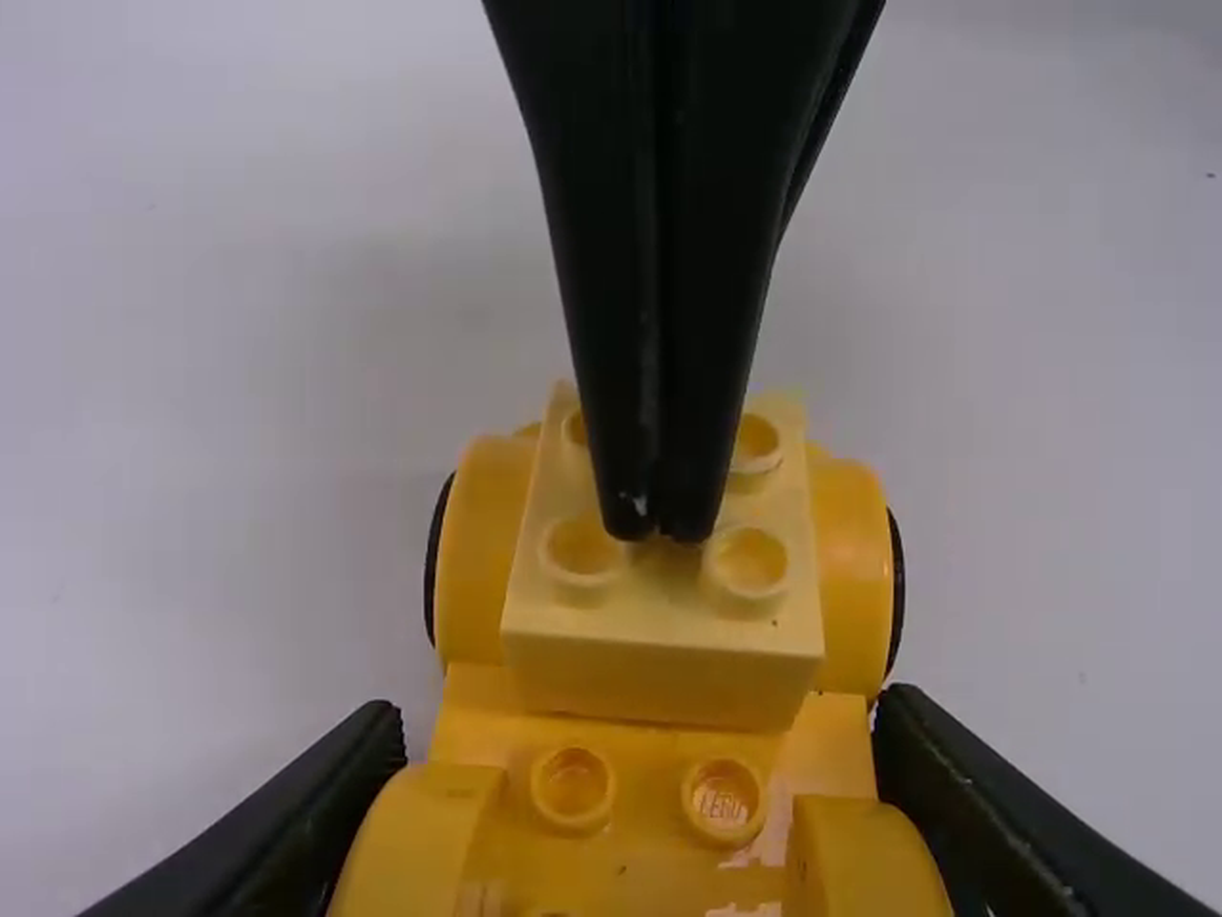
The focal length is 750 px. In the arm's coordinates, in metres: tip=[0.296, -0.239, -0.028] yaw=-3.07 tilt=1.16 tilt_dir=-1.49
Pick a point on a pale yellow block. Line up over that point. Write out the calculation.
Pale yellow block: at (659, 640)
Going straight down, the gripper lands at: (631, 736)
Offset right in the picture ≈ 0.004 m
Offset up in the picture ≈ 0.001 m
Picture right, in the arm's axes = (cos(yaw), sin(yaw)) = (cos(-3.07), sin(-3.07)) = (-0.997, -0.072)
Picture up, in the arm's axes = (-sin(yaw), cos(yaw)) = (0.072, -0.997)
Move = offset right × picture right + offset up × picture up = 0.004 × (-0.997, -0.072) + 0.001 × (0.072, -0.997) = (-0.004, -0.001) m
Target = tip + move = (0.296, -0.239) + (-0.004, -0.001) = (0.292, -0.240) m
Length of the move = √((-0.004)² + (-0.001)²) = 0.004 m
Lined up already (within 0.02 m)? 0.004 < 0.02, so yes
